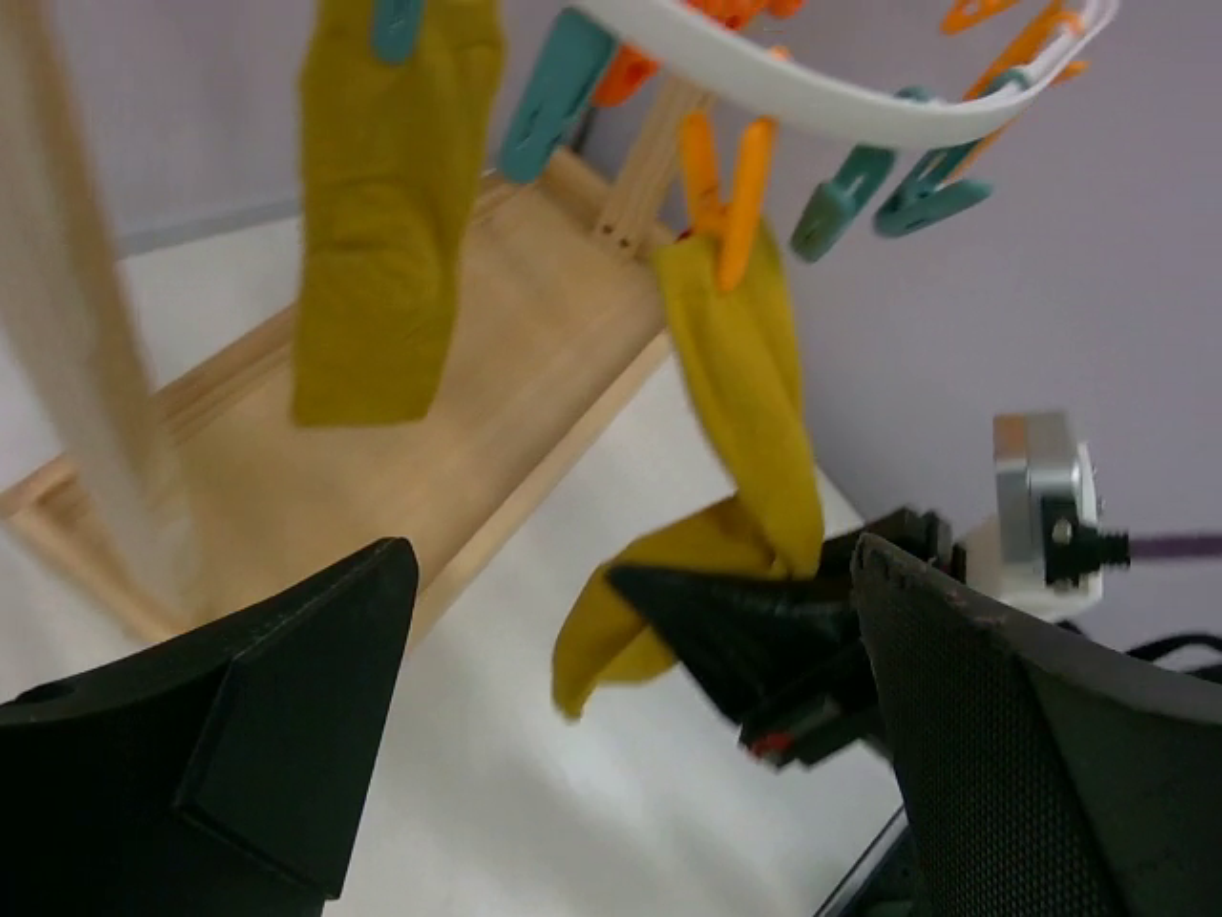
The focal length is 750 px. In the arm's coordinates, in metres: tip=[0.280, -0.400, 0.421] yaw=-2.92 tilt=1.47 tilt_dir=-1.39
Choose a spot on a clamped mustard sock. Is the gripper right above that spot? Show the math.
Clamped mustard sock: pixel (749, 430)
Going straight down, the gripper lands at: (403, 826)
Gap right in the picture ≈ 0.067 m
Gap up in the picture ≈ 0.088 m
Picture right, in the arm's axes = (cos(yaw), sin(yaw)) = (cos(-2.92), sin(-2.92)) = (-0.976, -0.220)
Picture up, in the arm's axes = (-sin(yaw), cos(yaw)) = (0.220, -0.976)
Move = gap right * picture right + gap up * picture up = 0.067 * (-0.976, -0.220) + 0.088 * (0.220, -0.976) = (-0.046, -0.101) m
New position = tip + move = (0.280, -0.400) + (-0.046, -0.101) = (0.234, -0.501) m
Length of the move = sqrt((-0.046)^2 + (-0.101)^2) = 0.111 m
Lined up (within 0.02 m)? 0.111 >= 0.02, so no
